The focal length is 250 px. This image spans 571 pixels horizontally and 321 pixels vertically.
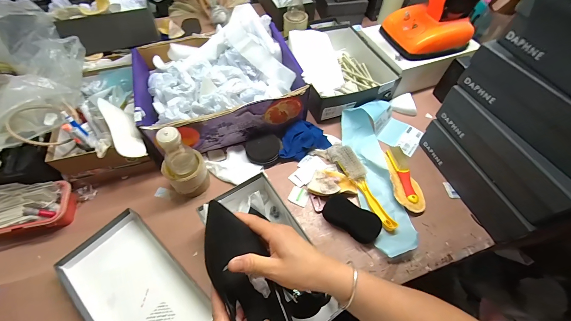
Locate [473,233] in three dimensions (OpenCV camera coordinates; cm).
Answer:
(41.5, 16.2, 55.6)

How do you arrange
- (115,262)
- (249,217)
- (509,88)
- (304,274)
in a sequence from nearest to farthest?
(304,274) → (249,217) → (509,88) → (115,262)

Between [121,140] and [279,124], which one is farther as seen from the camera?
[279,124]

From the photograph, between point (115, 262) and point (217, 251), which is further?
point (115, 262)

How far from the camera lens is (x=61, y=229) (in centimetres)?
56.2

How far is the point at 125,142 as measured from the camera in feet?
1.740

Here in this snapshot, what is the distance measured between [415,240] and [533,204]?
21.0 cm

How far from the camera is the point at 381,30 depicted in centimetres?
77.1

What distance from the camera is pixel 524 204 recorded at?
0.471m

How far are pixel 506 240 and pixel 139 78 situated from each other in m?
0.908

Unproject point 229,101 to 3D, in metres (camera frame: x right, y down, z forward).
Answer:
(-0.127, -0.135, 0.576)

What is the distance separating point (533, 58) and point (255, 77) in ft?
1.883

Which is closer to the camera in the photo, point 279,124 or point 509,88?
point 509,88

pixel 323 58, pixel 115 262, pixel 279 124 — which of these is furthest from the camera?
pixel 323 58

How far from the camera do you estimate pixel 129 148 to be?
0.525 m

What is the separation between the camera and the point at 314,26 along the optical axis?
947 millimetres

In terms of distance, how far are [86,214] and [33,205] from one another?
0.096 meters

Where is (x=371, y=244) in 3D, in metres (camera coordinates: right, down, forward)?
(0.185, 0.180, 0.543)

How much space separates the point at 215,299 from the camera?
304mm

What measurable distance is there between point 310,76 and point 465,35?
0.435 meters

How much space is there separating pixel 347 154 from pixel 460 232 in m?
0.300

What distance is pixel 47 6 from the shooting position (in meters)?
0.676

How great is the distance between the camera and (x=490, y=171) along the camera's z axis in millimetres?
517
